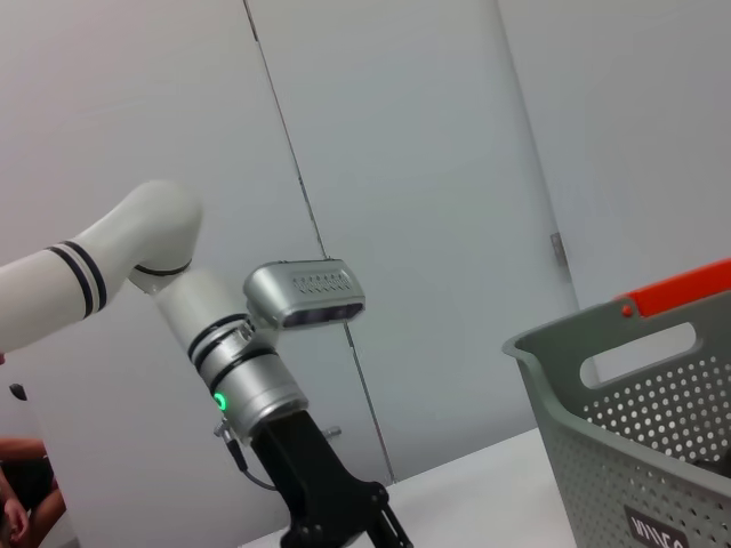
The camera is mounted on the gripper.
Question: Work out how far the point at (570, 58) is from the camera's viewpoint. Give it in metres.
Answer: 0.79 m

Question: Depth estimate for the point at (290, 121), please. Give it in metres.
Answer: 0.86 m

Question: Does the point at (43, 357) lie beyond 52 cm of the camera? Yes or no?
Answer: Yes

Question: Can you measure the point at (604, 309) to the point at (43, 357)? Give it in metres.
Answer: 0.67 m

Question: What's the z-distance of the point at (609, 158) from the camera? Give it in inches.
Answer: 30 in

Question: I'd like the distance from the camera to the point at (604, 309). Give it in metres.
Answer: 0.57 m

